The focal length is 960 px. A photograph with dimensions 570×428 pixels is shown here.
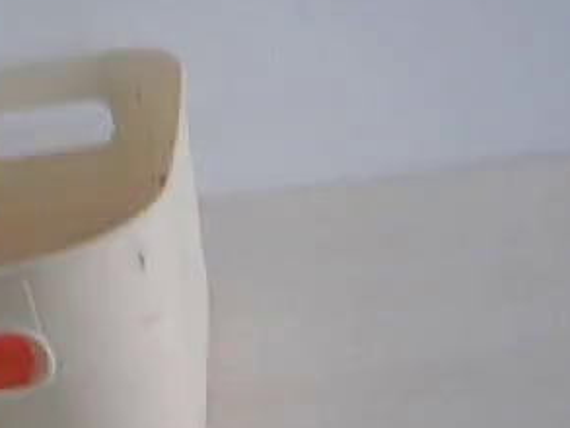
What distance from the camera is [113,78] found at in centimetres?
53.9

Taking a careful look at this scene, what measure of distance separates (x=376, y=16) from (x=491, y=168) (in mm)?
134

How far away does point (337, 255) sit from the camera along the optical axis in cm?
59.7

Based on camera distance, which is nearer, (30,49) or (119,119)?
(119,119)

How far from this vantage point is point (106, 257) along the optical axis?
0.337 m

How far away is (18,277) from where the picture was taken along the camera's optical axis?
32.4 centimetres

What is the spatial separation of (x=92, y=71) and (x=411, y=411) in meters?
0.256

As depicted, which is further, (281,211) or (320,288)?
(281,211)

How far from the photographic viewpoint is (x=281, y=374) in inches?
19.19

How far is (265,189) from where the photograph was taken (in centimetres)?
70.1

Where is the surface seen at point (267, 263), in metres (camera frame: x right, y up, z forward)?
(-0.011, -0.031, 0.600)

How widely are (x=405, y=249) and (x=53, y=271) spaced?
307mm

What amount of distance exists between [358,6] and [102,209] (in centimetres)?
22.0

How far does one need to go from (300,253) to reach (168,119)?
0.129m

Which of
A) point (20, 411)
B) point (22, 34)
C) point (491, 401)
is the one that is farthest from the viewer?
point (22, 34)

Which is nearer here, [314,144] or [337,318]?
[337,318]

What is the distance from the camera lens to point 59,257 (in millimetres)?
326

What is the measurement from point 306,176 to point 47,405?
37.8 cm

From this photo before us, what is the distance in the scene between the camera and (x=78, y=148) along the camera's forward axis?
1.810 ft

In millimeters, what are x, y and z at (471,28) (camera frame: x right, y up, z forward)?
(123, 122, 658)

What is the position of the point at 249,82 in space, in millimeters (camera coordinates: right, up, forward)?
(-24, 90, 668)

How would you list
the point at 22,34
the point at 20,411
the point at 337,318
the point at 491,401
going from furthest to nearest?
the point at 22,34, the point at 337,318, the point at 491,401, the point at 20,411

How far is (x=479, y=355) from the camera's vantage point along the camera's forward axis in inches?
19.01
